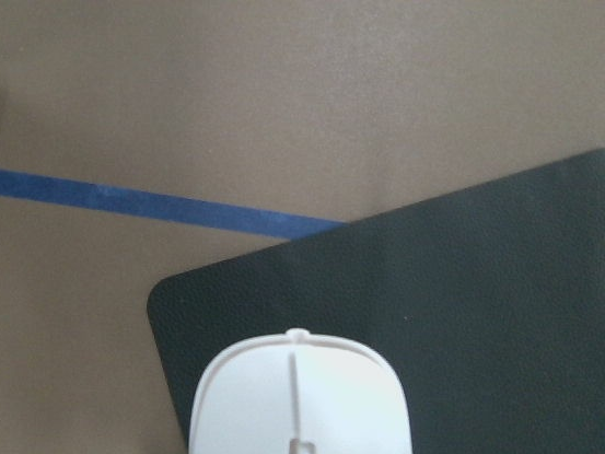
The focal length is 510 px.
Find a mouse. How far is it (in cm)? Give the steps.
Location: (300, 427)
Edges: (190, 426), (409, 426)
Size in the image = 409 - 190 = 219 px
Actual size ≈ 6.3 cm
Depth = focal length * actual size / size in the image = 510 * 6.3 / 219 = 14.7 cm
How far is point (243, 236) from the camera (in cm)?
19.9
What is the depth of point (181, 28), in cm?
20.7
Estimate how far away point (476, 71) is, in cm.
21.4
